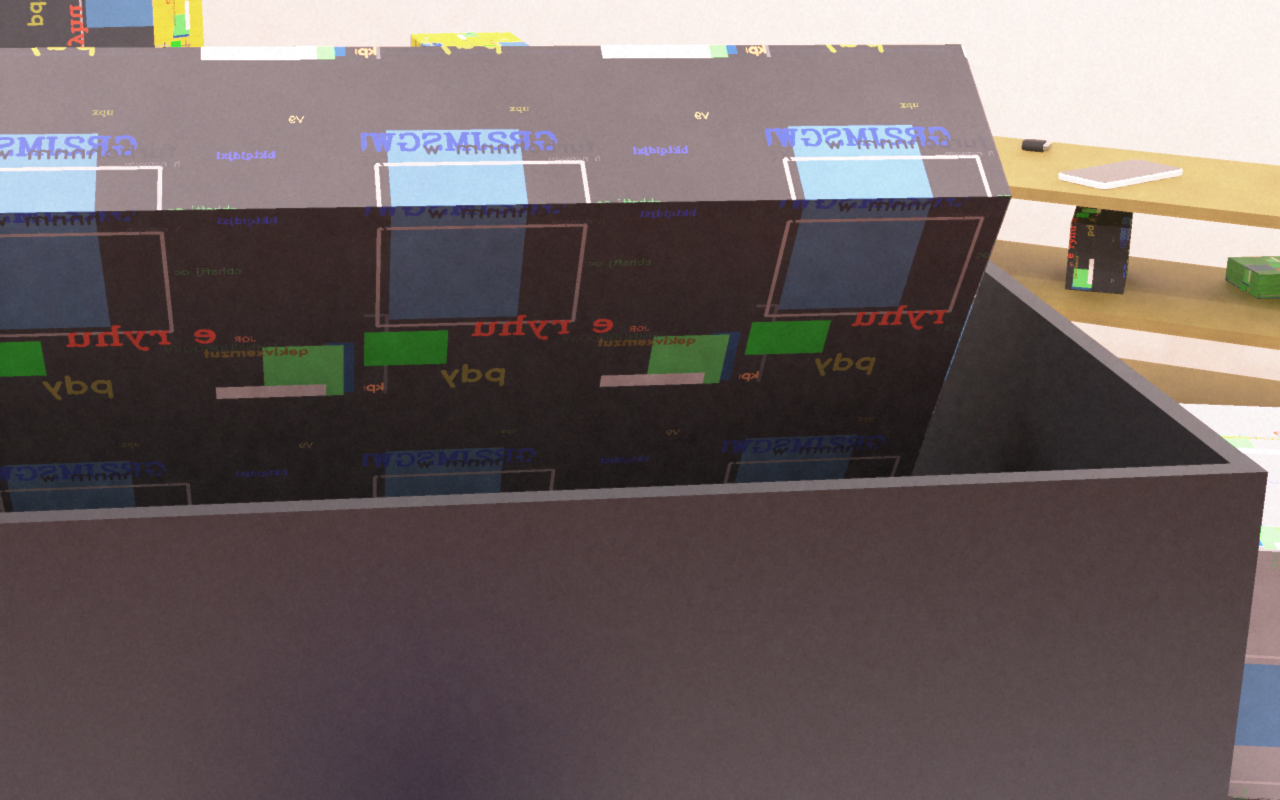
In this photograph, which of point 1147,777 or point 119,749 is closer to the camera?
point 119,749

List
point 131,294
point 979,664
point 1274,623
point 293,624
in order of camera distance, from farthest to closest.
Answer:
1. point 1274,623
2. point 131,294
3. point 979,664
4. point 293,624

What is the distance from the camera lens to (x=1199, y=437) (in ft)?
1.611

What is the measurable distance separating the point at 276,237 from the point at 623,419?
0.404 ft

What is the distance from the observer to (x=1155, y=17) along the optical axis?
10.224 feet

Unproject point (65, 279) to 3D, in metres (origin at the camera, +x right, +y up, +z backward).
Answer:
(-0.142, 0.030, -0.508)

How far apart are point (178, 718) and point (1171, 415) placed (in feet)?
0.813

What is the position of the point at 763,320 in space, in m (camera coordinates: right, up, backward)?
(0.033, 0.022, -0.556)

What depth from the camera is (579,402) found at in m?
0.574

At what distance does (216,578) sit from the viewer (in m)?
0.434

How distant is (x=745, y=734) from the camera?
18.41 inches

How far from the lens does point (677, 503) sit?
447mm

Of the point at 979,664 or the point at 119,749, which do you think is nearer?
the point at 119,749

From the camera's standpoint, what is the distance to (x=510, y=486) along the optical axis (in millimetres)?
601

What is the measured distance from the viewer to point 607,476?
1.981ft

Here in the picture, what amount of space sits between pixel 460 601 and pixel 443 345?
0.386 ft

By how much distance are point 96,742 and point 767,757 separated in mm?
149

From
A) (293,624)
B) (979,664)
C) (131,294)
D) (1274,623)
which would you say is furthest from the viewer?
(1274,623)

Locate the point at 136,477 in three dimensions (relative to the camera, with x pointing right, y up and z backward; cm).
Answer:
(-14.1, -2.2, -57.5)

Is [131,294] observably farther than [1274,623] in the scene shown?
No

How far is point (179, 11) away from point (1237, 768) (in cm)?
88.6

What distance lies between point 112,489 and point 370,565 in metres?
0.166

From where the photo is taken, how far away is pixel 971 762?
48.0cm
